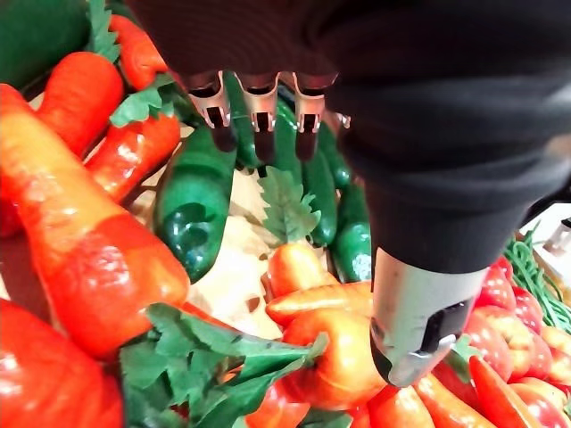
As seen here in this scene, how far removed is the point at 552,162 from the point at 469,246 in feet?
0.078

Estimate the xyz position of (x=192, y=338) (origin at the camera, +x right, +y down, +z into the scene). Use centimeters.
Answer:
(-4.5, 5.2, 12.1)

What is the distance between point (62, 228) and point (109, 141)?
0.113 m

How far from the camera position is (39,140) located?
0.141 m

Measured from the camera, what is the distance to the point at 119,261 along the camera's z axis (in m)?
0.127

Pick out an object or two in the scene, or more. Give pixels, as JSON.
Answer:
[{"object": "carrot", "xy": [335, 343]}]

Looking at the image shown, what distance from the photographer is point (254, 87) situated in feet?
0.443

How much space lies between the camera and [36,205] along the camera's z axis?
0.420ft

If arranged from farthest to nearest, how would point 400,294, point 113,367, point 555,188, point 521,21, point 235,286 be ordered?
point 235,286 → point 113,367 → point 400,294 → point 555,188 → point 521,21

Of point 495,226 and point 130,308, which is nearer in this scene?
point 495,226

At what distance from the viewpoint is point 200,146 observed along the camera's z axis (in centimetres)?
24.5

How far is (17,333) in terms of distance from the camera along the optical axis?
0.098 m

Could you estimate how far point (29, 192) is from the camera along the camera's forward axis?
0.423 ft

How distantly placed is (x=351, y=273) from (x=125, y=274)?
219mm

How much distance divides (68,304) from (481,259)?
0.524 ft

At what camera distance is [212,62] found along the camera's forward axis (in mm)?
77

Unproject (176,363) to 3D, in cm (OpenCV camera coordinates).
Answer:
(-5.0, 6.1, 11.7)

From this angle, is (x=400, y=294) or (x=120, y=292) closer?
(x=400, y=294)
